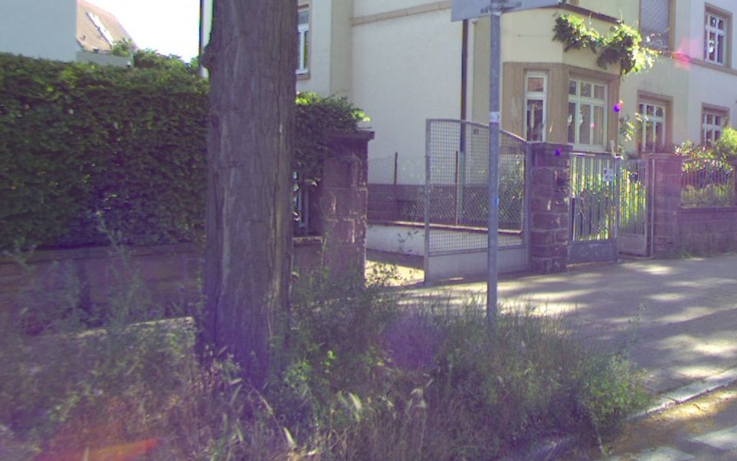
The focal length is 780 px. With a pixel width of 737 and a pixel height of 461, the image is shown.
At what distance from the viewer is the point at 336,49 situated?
1984 centimetres

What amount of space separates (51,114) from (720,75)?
23022 mm

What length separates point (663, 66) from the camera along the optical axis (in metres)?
22.1

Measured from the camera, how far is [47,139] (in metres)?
6.60

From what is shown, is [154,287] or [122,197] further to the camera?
[122,197]

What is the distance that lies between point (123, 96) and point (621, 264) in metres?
7.76

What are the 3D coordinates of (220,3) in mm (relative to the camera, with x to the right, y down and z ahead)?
(-724, -1093, 3993)

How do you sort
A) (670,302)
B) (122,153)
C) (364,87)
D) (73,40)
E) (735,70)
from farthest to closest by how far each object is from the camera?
1. (735,70)
2. (364,87)
3. (73,40)
4. (670,302)
5. (122,153)

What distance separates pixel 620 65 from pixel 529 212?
362 inches

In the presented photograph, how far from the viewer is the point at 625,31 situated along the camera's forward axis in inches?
711

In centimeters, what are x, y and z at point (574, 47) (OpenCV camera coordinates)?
(474, -403, 1722)

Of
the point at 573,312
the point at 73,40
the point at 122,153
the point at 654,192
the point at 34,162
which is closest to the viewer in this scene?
the point at 34,162

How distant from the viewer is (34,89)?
6.60 metres

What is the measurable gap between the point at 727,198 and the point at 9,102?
12.7 metres

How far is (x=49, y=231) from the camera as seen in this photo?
6803mm

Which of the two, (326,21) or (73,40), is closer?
(73,40)

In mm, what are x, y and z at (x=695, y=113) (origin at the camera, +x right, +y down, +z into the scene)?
(10417, -3562, 23451)

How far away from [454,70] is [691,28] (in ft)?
33.7

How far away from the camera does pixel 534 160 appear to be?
35.8 feet

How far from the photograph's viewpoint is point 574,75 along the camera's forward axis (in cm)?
1757

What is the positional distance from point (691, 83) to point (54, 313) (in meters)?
21.3

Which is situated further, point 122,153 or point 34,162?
point 122,153

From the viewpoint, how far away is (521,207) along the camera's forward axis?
35.4 feet
